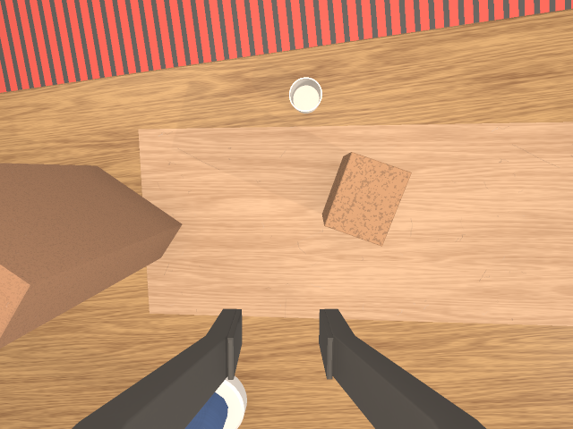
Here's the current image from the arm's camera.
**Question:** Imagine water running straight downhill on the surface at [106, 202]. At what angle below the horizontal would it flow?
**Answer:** 90°

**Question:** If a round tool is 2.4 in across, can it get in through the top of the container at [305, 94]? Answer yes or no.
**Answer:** No

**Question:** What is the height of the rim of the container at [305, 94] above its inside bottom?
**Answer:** 0.9 in

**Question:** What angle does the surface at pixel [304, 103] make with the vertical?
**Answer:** 90°

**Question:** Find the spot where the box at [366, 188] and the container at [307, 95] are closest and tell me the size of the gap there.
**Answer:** 2.4 in

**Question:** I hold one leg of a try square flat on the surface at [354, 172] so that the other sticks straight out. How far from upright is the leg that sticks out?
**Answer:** 0°

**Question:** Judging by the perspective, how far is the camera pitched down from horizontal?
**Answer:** 81°

